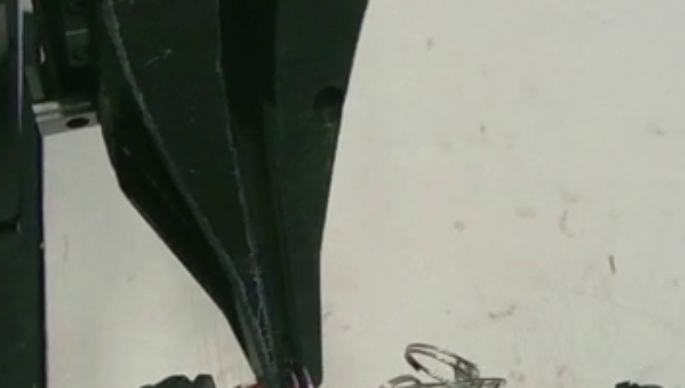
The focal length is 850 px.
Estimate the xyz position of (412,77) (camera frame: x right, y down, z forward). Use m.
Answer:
(0.048, -0.076, 0.571)

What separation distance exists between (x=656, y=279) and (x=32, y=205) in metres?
0.387

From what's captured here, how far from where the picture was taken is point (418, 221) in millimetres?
522

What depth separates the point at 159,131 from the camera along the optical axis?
0.181 meters

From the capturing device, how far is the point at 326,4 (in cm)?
17.6

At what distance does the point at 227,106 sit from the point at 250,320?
0.055 m

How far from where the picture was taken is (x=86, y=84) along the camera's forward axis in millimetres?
221

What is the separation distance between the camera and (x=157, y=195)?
22.4 cm

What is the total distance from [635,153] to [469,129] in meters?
0.131

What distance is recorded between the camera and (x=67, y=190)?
1.549ft

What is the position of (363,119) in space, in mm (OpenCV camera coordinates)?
(16, -46, 545)

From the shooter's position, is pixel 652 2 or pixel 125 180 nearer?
pixel 125 180

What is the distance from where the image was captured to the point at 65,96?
226 millimetres

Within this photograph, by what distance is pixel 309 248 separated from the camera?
20.7cm

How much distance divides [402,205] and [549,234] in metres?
0.102

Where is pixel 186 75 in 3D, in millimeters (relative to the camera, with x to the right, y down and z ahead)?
(-30, -23, 174)

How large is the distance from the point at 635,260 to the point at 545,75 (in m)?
0.148

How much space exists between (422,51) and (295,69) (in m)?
0.410

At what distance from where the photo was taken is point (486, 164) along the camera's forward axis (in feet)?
1.822
